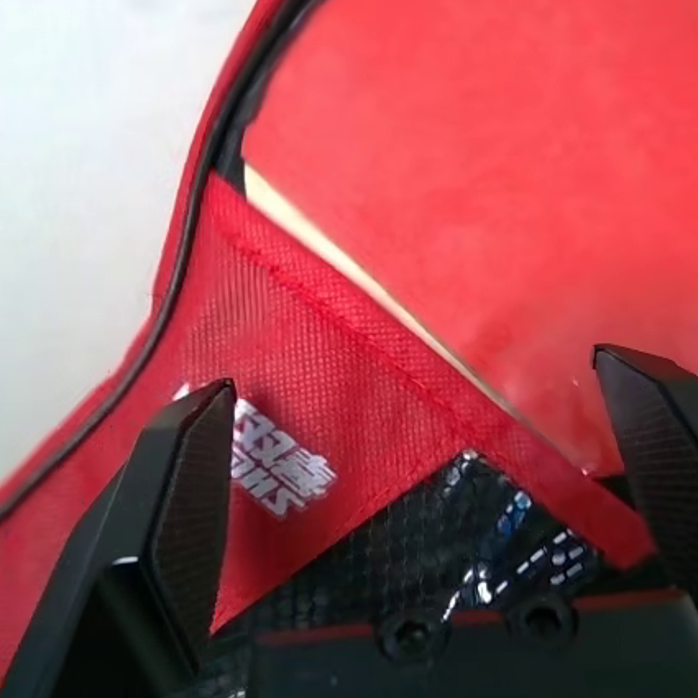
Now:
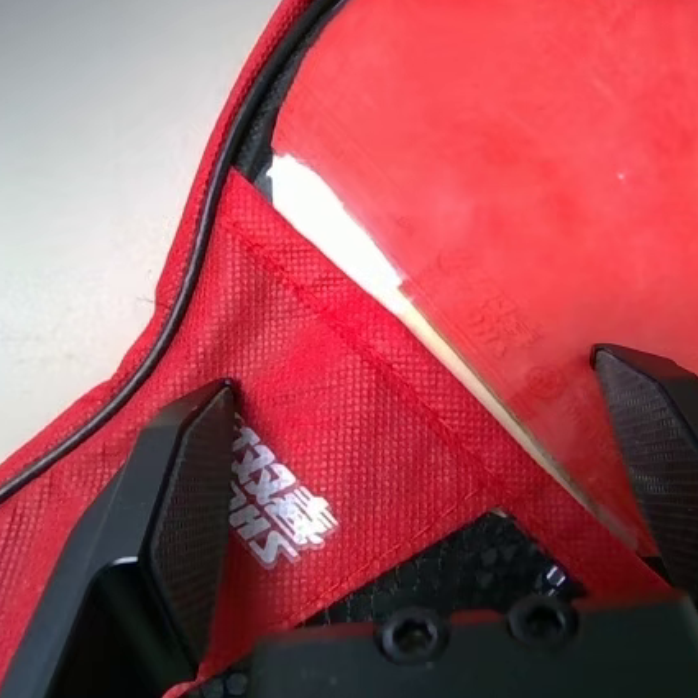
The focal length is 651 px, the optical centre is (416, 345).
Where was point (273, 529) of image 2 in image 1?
[281, 487]
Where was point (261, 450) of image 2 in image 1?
[261, 420]
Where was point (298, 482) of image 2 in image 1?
[297, 444]
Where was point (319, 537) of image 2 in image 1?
[321, 489]
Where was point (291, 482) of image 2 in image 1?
[291, 445]
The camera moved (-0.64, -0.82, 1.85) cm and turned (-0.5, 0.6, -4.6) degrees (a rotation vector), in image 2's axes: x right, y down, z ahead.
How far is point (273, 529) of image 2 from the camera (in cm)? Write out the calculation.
Same point in image 1: (281, 487)
Lens distortion: small
Without the rotation = (281, 487) rotated by (0.5, -0.6, 4.6) degrees = (263, 470)
Parallax in y = 470 - 529 = -59 px
Pixels from centre = 470 - 345 = 125 px
Depth = (focal length · move down - pixels from centre · move ahead) / parallax = (651 · (-0.82) - 125 · 1.85) / (-59) = (-533.82 - 231.25) / (-59) = -765.07 / (-59) = 13.0 cm
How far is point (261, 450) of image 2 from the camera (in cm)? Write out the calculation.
Same point in image 1: (261, 420)
Lens distortion: small
Without the rotation = (261, 420) rotated by (0.5, -0.6, 4.6) degrees = (249, 401)
Parallax in y = 401 - 450 = -49 px
Pixels from centre = 401 - 345 = 56 px
Depth = (focal length · move down - pixels from centre · move ahead) / parallax = (651 · (-0.82) - 56 · 1.85) / (-49) = (-533.82 - 103.6) / (-49) = -637.42 / (-49) = 13.0 cm
